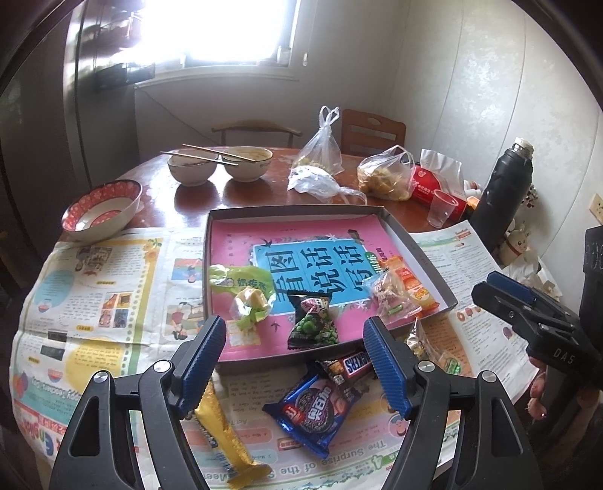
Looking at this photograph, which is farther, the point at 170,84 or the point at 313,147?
the point at 170,84

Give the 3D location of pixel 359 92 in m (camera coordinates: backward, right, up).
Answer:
(-1.133, 0.384, 1.019)

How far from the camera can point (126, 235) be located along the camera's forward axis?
1.008 ft

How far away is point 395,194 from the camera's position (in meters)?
0.51

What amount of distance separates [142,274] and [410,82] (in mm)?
1544

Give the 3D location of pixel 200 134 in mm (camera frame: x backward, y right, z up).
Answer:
(-1094, -543, 694)

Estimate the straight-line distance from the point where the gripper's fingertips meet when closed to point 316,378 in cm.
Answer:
9.1

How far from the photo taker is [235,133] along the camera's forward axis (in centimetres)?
113.6

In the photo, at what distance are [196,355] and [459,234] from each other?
55.5cm

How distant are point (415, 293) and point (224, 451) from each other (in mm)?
266

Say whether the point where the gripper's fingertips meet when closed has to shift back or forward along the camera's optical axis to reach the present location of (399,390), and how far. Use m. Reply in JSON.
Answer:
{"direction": "back", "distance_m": 0.063}

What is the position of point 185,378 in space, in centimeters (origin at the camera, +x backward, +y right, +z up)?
(-6.7, -3.9, -4.2)

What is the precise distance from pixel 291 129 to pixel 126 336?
4.072ft

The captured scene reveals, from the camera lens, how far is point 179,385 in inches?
2.53

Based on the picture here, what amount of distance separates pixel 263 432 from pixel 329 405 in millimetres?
64

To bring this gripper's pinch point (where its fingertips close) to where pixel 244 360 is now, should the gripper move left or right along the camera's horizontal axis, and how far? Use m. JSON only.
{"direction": "left", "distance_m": 0.043}

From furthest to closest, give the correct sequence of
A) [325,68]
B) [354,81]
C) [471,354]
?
[354,81] → [325,68] → [471,354]

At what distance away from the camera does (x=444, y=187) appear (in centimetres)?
50.4

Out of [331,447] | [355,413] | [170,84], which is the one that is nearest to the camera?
[331,447]

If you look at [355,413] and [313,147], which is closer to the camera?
[355,413]

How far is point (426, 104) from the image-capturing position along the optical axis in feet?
3.01

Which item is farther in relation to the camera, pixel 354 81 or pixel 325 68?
pixel 354 81

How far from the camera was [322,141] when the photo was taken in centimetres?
51.1

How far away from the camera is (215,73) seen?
34.68 inches

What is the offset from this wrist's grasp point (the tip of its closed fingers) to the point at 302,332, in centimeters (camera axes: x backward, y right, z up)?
(-8.0, 0.6, -3.5)

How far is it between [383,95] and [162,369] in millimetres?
1669

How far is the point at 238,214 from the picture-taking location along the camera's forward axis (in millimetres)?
337
